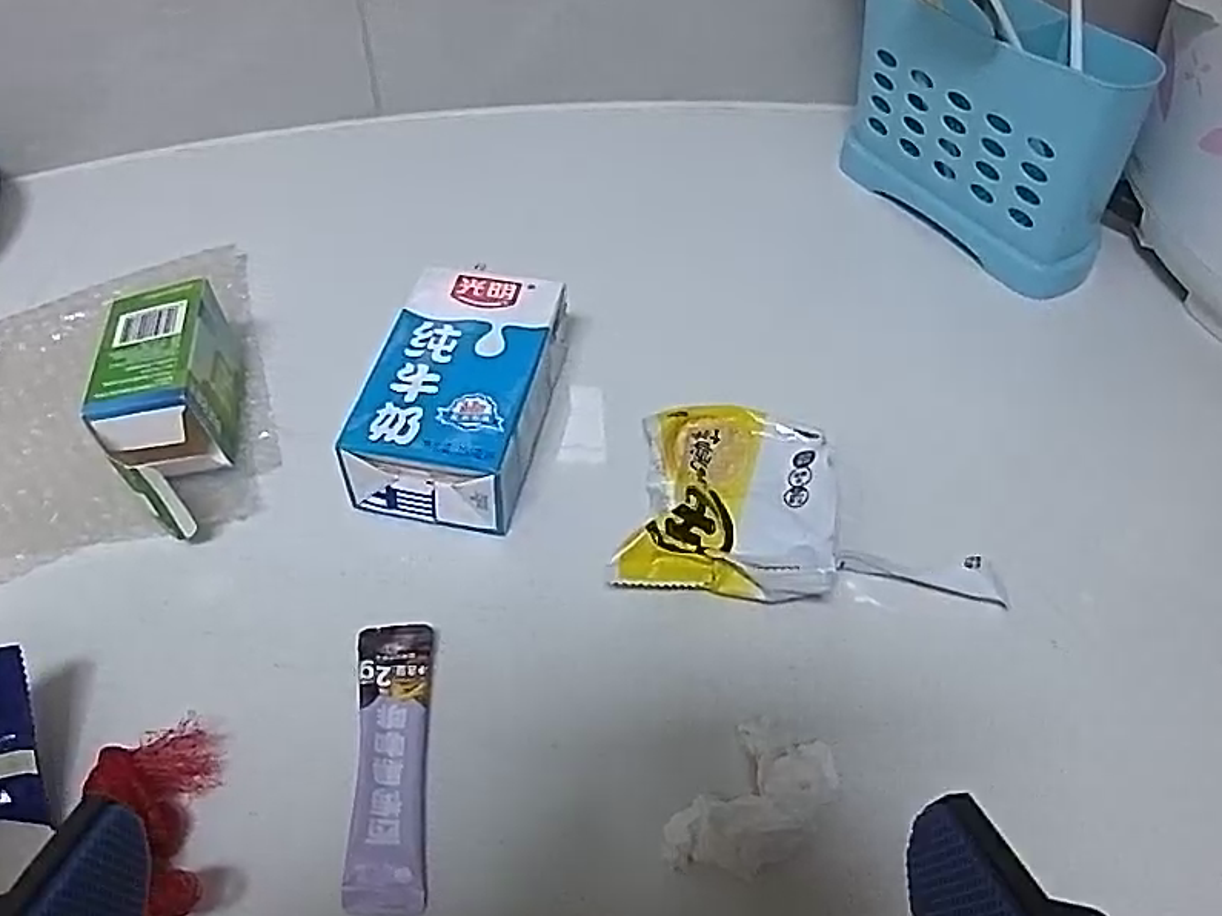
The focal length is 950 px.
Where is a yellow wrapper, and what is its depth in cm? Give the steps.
Pixel: (730, 507)
Edges: (650, 494), (836, 513)
Apparent span = √((836 − 650)² + (513 − 494)²) = 187 px
True span ≈ 7.4 cm
Depth = focal length × true span ÷ apparent span = 950 × 7.4 ÷ 187 = 37.6 cm
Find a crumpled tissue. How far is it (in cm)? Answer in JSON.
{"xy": [746, 807], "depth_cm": 28.8}
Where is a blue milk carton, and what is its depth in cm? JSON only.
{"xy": [457, 408], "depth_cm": 35.1}
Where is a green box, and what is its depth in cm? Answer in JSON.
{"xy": [165, 384], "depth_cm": 35.2}
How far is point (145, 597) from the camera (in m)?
0.36
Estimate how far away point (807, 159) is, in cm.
50.9
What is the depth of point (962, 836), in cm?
9.3
